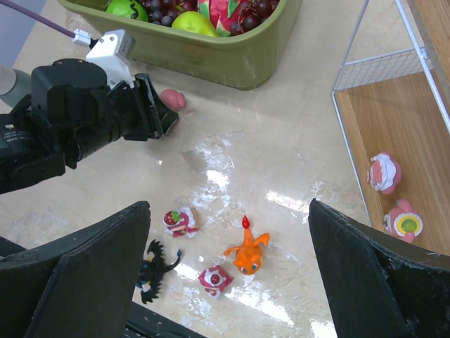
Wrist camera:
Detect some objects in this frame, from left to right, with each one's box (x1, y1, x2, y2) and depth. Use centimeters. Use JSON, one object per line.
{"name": "green plastic bin", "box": [58, 0, 302, 90], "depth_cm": 40.1}
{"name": "black dragon toy", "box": [136, 240, 181, 303], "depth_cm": 43.3}
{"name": "green fruit", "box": [172, 11, 218, 37], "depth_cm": 40.9}
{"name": "orange toy figure", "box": [224, 216, 270, 275], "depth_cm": 38.9}
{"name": "dark grape bunch", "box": [231, 0, 279, 36], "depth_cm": 40.5}
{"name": "white wire rack", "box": [332, 0, 450, 133], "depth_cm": 46.4}

